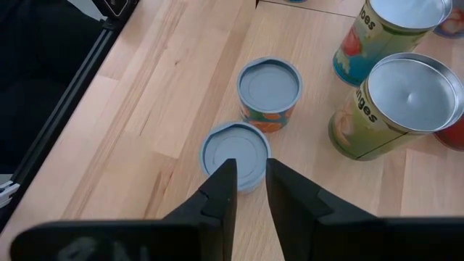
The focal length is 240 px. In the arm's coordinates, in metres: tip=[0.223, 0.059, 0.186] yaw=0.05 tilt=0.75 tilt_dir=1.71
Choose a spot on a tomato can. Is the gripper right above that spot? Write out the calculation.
Tomato can: pixel (270, 83)
Spot straight below the gripper: (252, 202)
Offset right in the picture ~ 0.022 m
Offset up in the picture ~ 0.114 m
Picture right, in the arm's axes = (cos(yaw), sin(yaw)) = (cos(0.05), sin(0.05)) = (0.999, 0.050)
Picture up, in the arm's axes = (-sin(yaw), cos(yaw)) = (-0.050, 0.999)
Move = offset right * picture right + offset up * picture up = 0.022 * (0.999, 0.050) + 0.114 * (-0.050, 0.999) = (0.016, 0.115) m
Target = tip + move = (0.223, 0.059) + (0.016, 0.115) = (0.239, 0.174) m
Length of the move = sqrt(0.016**2 + 0.115**2) = 0.116 m
Lined up (within 0.02 m)? 0.116 >= 0.02, so no
